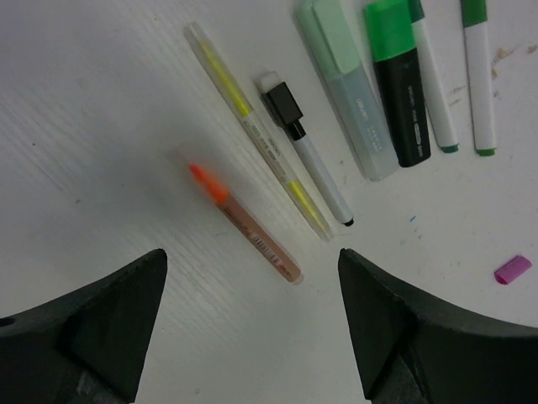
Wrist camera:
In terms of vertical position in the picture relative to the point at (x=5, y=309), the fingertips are further up.
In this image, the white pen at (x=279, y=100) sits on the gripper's right.
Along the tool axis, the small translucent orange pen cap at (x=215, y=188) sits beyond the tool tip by 54 mm.
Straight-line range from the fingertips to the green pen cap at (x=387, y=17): 156 mm.
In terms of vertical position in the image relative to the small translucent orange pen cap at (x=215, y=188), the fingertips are further down.
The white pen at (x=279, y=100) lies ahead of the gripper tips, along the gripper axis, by 86 mm.
